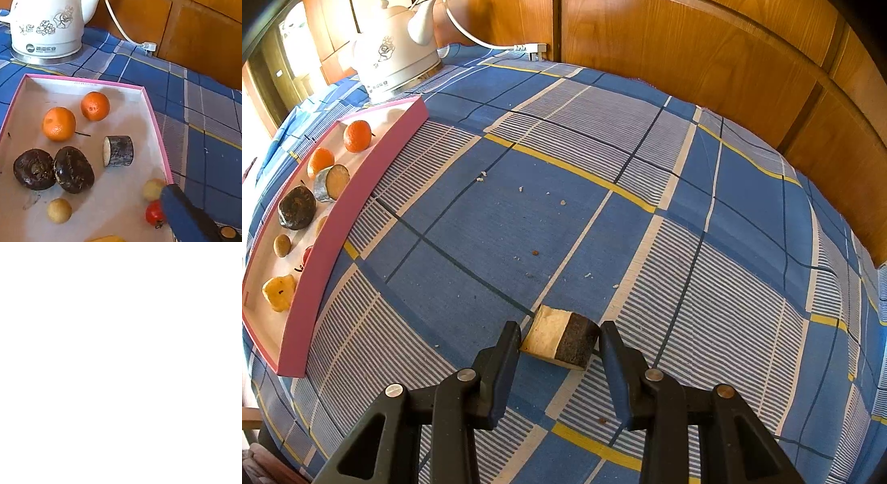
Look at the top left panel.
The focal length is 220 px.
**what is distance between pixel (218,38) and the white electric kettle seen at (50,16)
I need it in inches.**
about 15.7 in

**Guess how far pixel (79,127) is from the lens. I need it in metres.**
about 0.286 m

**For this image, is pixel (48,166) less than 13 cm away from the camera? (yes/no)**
no

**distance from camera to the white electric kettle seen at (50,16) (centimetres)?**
about 32.8 cm

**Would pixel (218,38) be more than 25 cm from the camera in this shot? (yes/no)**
yes

